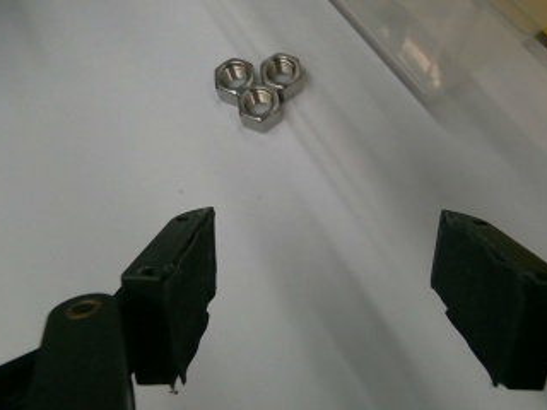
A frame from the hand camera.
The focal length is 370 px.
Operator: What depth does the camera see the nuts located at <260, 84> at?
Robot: 19.2 cm.
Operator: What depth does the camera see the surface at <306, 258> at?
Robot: 17.2 cm.
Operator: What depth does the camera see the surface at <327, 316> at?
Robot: 16.3 cm.
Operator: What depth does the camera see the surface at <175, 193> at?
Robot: 19.2 cm.
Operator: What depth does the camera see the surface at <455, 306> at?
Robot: 8.7 cm.
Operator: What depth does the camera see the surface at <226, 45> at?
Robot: 21.5 cm.
